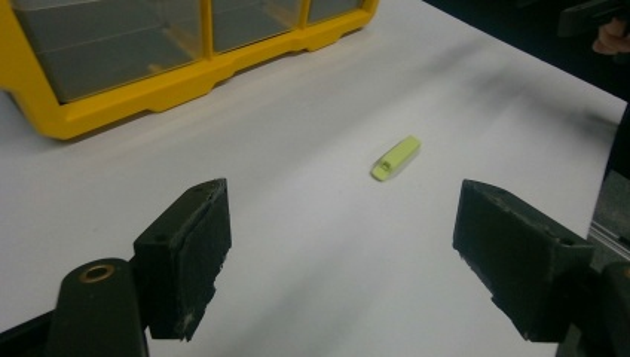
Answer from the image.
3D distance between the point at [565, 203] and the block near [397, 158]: 17 centimeters
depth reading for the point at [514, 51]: 50 centimeters
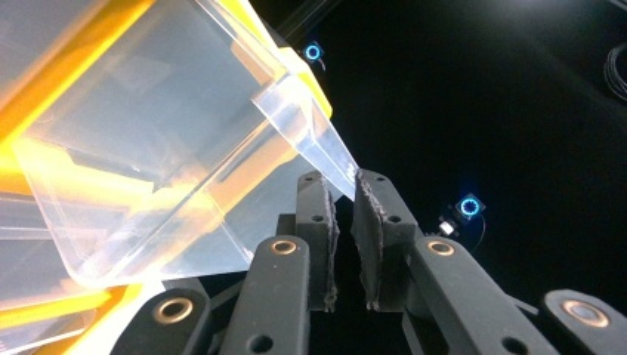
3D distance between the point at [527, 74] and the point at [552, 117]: 17 centimeters
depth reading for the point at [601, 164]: 96 centimeters
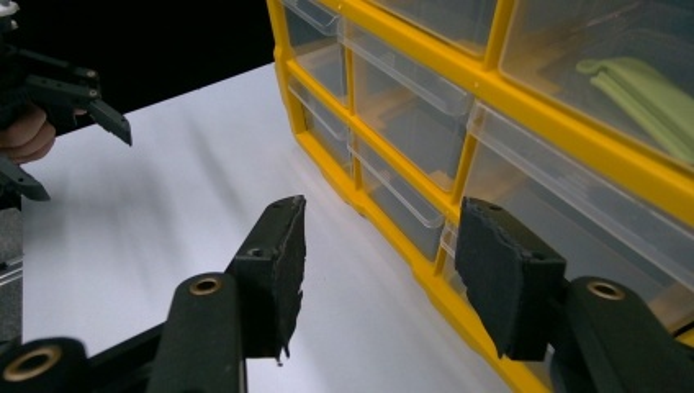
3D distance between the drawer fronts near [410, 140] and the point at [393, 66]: 6 centimeters
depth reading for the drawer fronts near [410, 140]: 25 centimeters
